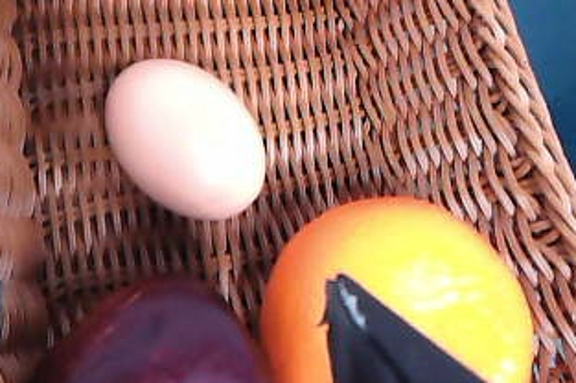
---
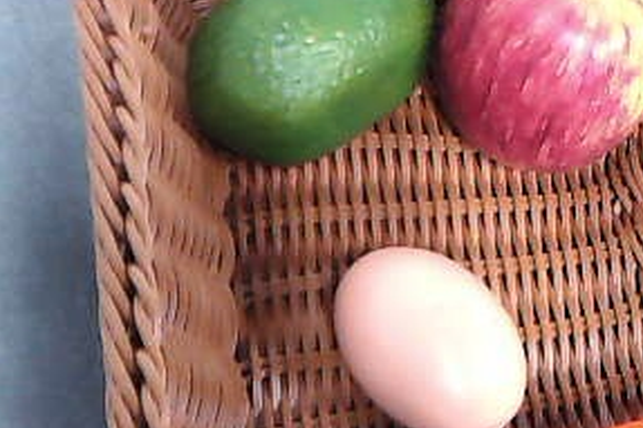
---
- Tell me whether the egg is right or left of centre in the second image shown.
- Right.
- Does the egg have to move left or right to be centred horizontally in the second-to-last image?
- Right.
